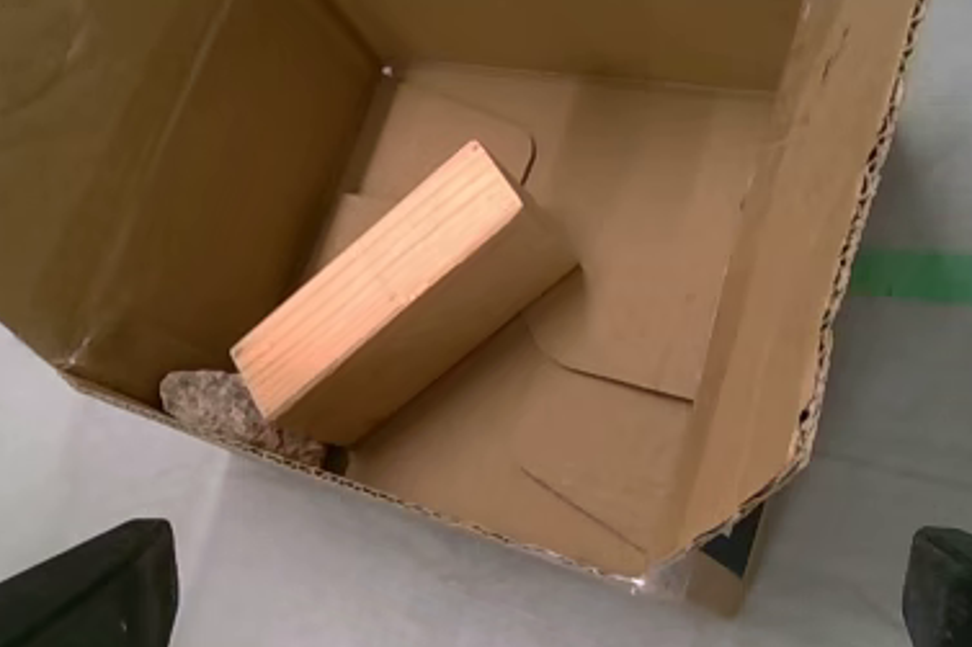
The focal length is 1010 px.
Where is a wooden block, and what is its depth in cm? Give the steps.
Pixel: (465, 251)
Edge pixels: (268, 419), (524, 202)
Apparent span = √((524 − 268)² + (419 − 202)²) = 336 px
Real span ≈ 12.1 cm
Distance from the camera = focal length × real span / apparent span = 1010 × 12.1 / 336 = 36.4 cm
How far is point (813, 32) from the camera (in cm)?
25.9
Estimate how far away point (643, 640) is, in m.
0.346
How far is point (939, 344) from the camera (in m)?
0.336
